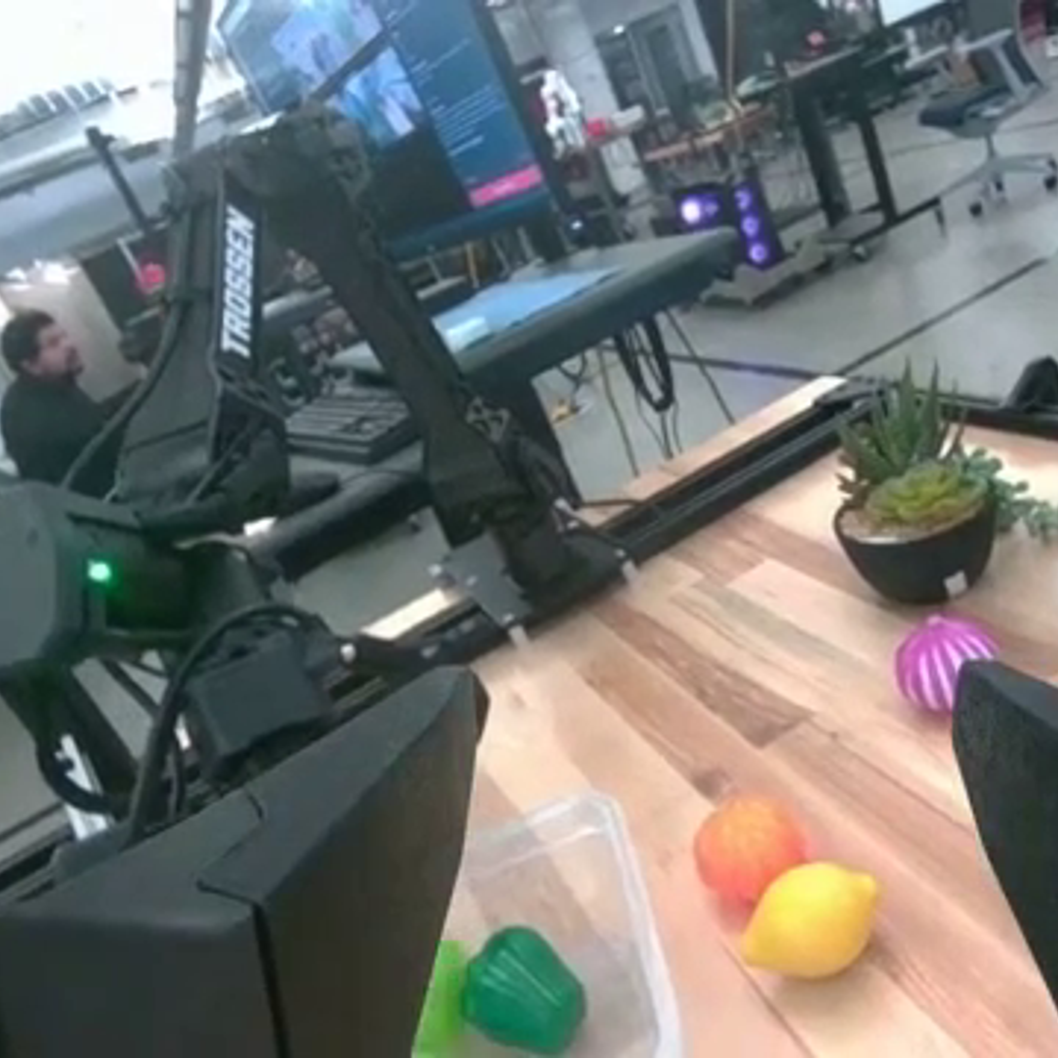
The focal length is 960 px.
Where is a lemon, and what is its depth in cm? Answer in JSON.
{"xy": [809, 930], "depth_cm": 38.8}
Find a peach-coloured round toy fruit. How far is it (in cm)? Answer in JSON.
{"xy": [750, 841], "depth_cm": 44.2}
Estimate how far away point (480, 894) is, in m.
0.46
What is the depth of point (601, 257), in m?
1.49
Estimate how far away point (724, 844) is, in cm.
44.7
